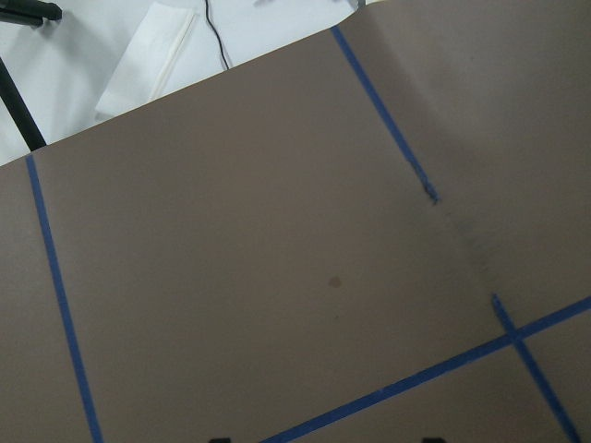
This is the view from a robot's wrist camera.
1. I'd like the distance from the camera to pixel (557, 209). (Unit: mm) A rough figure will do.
392 mm
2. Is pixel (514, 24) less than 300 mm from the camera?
no
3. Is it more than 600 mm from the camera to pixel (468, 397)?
no
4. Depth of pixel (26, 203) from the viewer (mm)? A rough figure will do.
465 mm
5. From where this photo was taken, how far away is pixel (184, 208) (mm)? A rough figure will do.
440 mm
